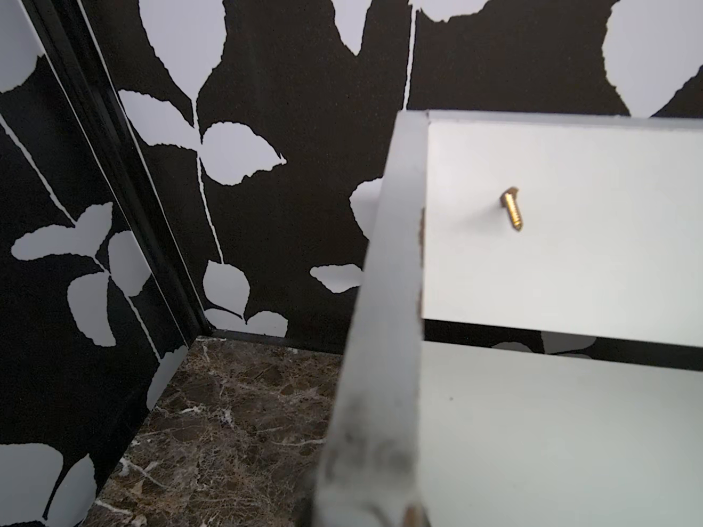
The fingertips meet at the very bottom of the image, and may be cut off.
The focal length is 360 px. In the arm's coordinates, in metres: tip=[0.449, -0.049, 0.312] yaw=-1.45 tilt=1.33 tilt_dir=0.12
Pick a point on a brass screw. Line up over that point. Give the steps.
Brass screw: at (507, 200)
Where the gripper would land: (361, 511)
Offset right in the picture ≈ 0.050 m
Offset up in the picture ≈ 0.078 m
Picture right, in the arm's axes = (cos(yaw), sin(yaw)) = (cos(-1.45), sin(-1.45)) = (0.121, -0.993)
Picture up, in the arm's axes = (-sin(yaw), cos(yaw)) = (0.993, 0.121)
Move = offset right × picture right + offset up × picture up = 0.050 × (0.121, -0.993) + 0.078 × (0.993, 0.121) = (0.084, -0.040) m
New position = tip + move = (0.449, -0.049) + (0.084, -0.040) = (0.533, -0.089) m
Length of the move = √(0.084² + (-0.040)²) = 0.093 m
Lined up before the move (within 0.02 m)? 0.093 ≥ 0.02, so no
